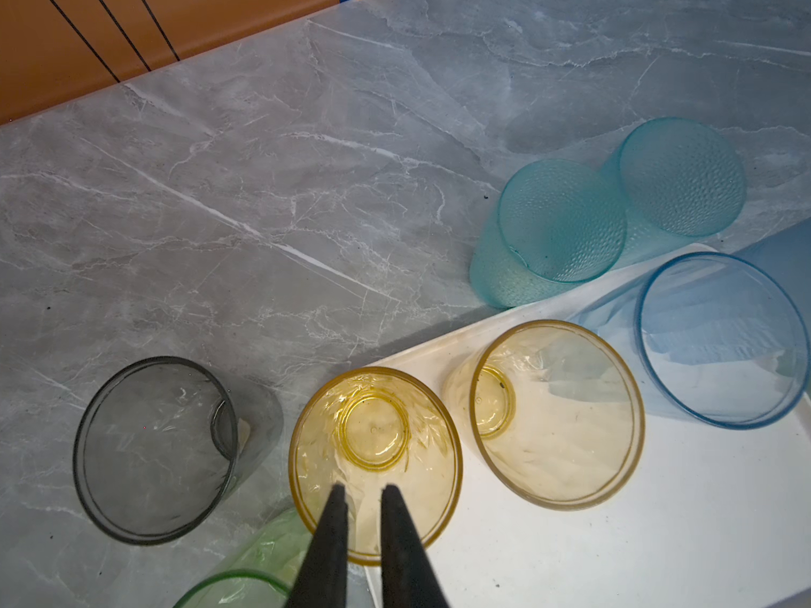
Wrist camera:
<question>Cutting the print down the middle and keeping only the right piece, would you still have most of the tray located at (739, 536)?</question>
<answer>yes</answer>
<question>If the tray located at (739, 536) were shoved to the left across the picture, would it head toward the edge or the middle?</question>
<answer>the middle</answer>
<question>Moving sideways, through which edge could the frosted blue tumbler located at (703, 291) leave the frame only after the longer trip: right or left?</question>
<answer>left</answer>
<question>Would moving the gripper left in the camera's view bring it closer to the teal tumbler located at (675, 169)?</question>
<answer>no</answer>
